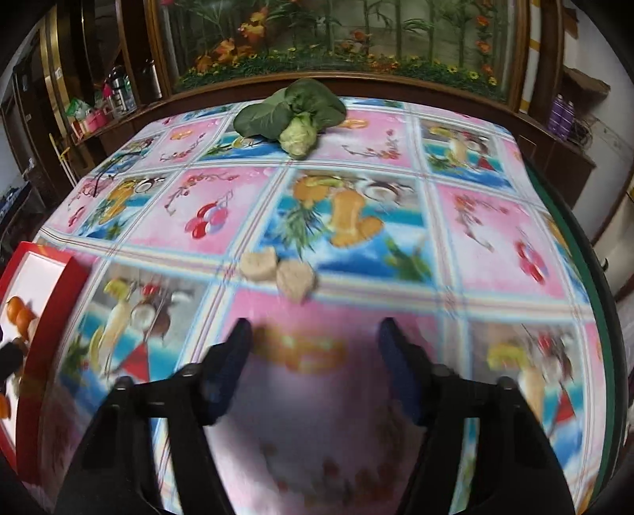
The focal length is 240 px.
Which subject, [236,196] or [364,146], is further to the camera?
[364,146]

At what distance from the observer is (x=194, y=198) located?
0.220m

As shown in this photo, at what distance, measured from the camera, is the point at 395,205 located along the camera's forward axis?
0.647 feet

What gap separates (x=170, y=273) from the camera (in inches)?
6.33

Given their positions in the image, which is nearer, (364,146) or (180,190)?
(180,190)

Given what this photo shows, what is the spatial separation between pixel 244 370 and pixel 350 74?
1103mm

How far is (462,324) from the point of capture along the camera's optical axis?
12.6 centimetres

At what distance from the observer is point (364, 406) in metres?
0.104

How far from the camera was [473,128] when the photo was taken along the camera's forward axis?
0.273 metres

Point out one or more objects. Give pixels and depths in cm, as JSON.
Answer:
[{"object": "green leafy vegetable", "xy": [293, 111], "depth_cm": 23.6}, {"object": "fruit-patterned tablecloth", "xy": [495, 238], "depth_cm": 16.9}]

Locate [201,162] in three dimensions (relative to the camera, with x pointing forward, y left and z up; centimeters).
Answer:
(27.2, 14.4, 12.7)

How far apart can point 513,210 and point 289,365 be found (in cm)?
26.4

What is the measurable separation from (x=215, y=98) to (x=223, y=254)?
3.911 ft

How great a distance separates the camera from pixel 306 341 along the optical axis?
0.127 meters

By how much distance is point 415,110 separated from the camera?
11.66 inches

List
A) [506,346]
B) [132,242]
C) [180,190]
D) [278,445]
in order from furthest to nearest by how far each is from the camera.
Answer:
1. [180,190]
2. [132,242]
3. [506,346]
4. [278,445]

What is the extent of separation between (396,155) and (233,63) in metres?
1.137

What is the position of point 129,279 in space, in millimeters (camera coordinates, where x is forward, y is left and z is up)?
(159, 152, -15)
